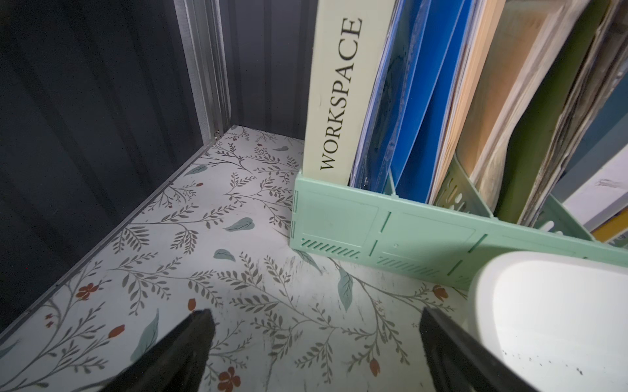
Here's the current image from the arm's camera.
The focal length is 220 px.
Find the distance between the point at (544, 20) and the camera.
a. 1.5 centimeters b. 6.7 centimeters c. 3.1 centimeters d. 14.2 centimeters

d

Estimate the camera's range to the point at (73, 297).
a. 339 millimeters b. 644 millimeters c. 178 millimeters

c

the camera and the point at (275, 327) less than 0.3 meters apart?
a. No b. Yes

b

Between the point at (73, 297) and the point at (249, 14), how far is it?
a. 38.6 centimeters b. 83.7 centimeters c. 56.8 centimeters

a

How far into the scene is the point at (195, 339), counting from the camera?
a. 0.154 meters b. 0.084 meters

b

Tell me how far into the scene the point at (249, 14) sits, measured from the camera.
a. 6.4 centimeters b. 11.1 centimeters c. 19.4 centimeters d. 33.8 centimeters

d

